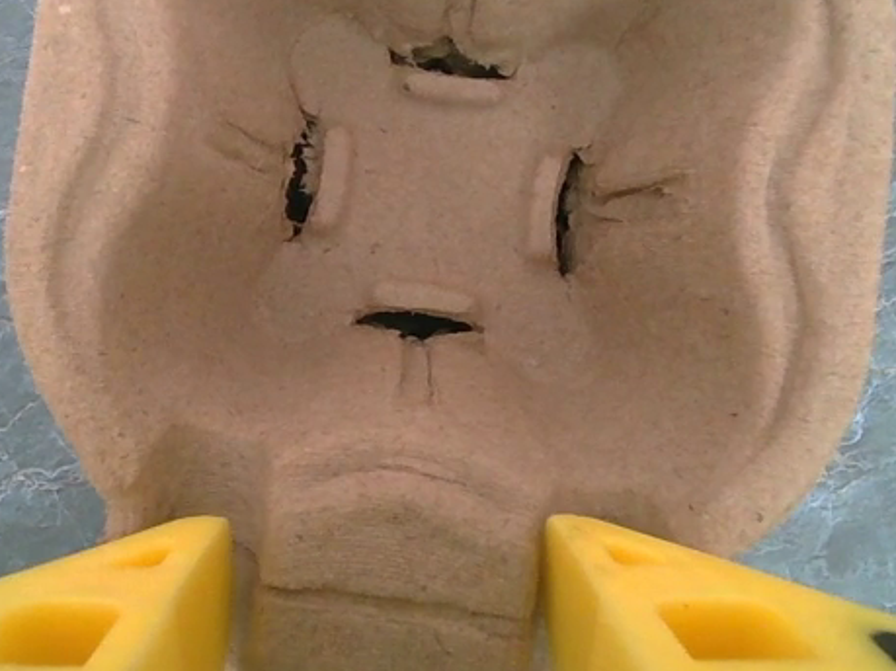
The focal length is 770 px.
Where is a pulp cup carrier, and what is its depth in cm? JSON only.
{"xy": [436, 192], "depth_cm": 13.6}
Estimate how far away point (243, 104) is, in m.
0.118
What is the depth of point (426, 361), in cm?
12.0
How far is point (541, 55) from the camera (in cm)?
13.0
